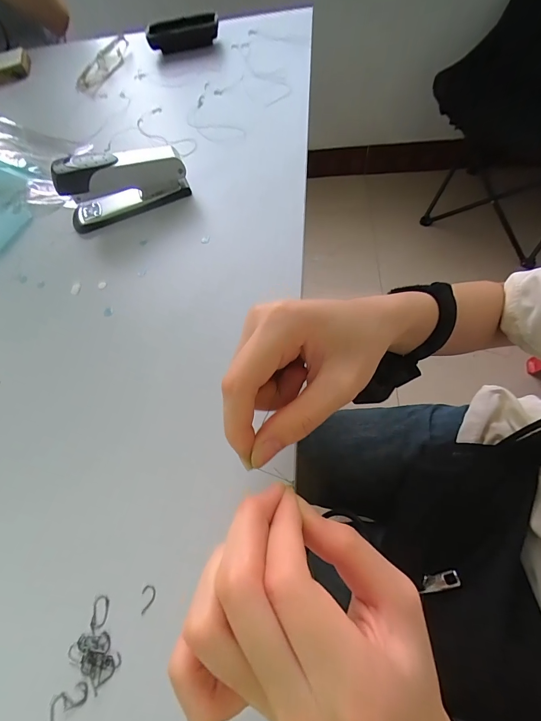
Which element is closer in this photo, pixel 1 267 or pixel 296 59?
pixel 1 267

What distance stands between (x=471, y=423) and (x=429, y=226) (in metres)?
1.184

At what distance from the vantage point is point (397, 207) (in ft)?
4.617

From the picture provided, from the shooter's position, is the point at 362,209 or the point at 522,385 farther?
the point at 362,209

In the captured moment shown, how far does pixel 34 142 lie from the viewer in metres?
0.421

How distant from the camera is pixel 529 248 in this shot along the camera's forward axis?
1409mm

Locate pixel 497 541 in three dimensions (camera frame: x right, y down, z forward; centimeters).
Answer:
(19.0, 15.1, 28.4)

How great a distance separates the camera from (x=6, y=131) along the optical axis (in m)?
0.422

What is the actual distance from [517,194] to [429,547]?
1.297m

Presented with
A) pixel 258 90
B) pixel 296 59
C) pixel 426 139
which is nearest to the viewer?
pixel 258 90

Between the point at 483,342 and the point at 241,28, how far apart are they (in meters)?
0.640

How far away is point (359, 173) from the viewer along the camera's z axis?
160.4 cm

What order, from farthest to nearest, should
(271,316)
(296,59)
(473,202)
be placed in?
(473,202) > (296,59) > (271,316)

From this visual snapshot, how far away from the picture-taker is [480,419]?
38.1cm

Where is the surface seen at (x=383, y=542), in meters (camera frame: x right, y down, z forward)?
(0.103, 0.167, 0.311)

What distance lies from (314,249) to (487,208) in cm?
61.0

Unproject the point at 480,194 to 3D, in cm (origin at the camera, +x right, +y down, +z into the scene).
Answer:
(72.6, -57.8, 116.7)

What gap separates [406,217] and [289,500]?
1.507m

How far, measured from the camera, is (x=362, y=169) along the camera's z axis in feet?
5.203

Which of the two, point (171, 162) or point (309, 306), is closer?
point (309, 306)

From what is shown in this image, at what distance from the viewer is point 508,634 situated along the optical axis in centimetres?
27.2

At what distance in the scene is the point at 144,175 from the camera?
12.63 inches

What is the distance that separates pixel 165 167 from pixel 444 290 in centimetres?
27.7
